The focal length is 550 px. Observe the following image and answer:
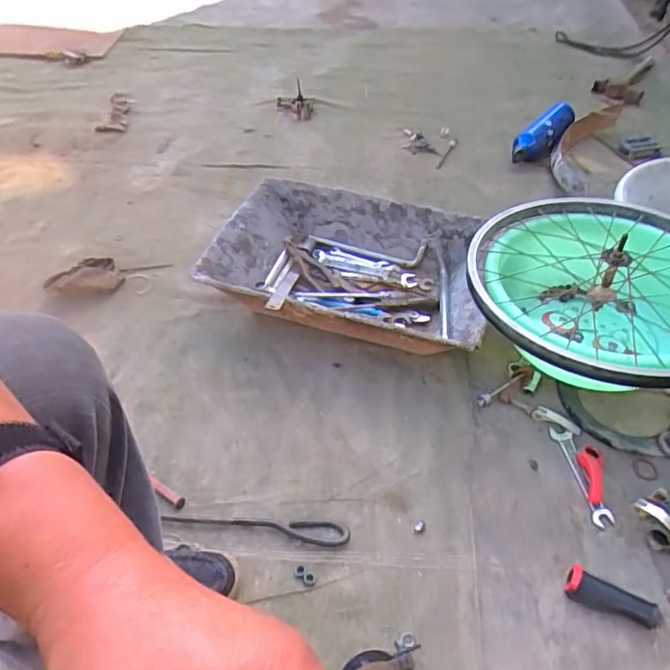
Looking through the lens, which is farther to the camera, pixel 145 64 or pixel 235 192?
pixel 145 64

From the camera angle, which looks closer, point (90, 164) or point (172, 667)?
point (172, 667)

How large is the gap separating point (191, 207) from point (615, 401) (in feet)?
3.00

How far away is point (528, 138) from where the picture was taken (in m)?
1.15

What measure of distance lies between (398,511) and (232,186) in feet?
2.70

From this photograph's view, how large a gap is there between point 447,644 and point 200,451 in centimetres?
42.0

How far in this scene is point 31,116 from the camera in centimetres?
153.5

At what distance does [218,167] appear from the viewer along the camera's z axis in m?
1.29

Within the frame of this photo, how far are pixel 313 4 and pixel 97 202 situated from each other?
0.93 m

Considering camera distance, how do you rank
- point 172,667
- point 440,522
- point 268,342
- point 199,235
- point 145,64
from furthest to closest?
point 145,64, point 199,235, point 268,342, point 440,522, point 172,667

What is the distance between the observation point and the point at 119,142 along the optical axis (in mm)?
1395

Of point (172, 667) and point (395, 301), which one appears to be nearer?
point (172, 667)

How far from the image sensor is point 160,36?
167.1cm

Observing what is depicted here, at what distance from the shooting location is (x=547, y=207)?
0.90 metres

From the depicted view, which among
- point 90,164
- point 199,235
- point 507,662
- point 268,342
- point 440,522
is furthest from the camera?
point 90,164

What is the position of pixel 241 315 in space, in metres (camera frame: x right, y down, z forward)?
(-0.170, -0.035, 0.994)

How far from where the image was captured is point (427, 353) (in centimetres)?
91.2

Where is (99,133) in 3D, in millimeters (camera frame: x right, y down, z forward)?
(-612, -523, 1431)

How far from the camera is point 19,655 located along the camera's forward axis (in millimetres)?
516

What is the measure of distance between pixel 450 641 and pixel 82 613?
1.862 ft

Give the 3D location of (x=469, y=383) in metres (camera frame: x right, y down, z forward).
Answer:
(0.215, 0.077, 0.876)

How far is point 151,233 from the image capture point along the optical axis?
114.6cm

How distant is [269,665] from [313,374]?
727 mm
